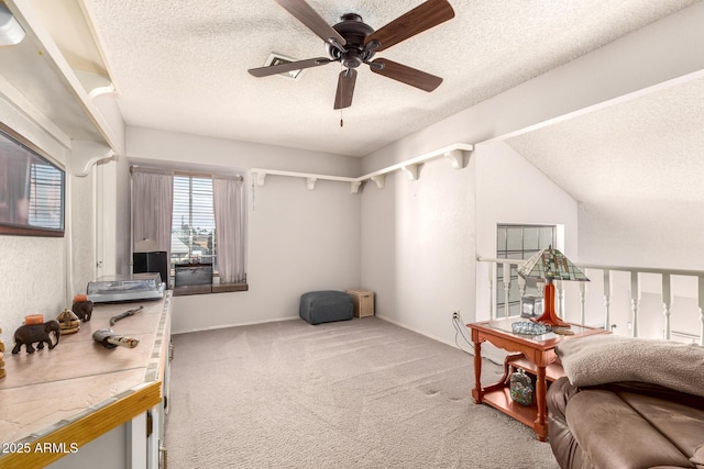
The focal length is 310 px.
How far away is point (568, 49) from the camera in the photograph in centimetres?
220

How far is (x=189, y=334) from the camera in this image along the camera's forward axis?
148 inches

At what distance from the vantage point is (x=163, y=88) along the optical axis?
107 inches

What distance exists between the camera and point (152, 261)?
3457 millimetres

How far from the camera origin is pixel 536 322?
209cm

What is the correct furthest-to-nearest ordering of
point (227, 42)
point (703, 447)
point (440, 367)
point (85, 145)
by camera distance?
point (440, 367) → point (227, 42) → point (85, 145) → point (703, 447)

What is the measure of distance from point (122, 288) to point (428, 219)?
2.99 meters

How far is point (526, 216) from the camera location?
3.66 m

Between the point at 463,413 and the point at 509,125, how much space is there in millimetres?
2387

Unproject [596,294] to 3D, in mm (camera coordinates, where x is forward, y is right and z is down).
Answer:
(4340, 3396, 839)

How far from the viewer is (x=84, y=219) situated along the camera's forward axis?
2129mm

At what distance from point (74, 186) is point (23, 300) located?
3.16ft

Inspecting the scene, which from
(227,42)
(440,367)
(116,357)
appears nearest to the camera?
(116,357)

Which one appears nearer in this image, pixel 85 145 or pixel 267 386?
pixel 85 145

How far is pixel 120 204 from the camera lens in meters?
3.50

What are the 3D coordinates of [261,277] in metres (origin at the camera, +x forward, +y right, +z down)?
(4.28, -1.24, 0.59)

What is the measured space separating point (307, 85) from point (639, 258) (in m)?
4.23

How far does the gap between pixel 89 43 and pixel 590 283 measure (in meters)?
5.60

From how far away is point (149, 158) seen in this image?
3682 millimetres

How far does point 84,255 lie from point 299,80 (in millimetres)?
2046

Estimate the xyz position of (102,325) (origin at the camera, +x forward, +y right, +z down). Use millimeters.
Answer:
(1383, -1101, 404)

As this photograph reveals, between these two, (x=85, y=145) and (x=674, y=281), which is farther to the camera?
(x=674, y=281)
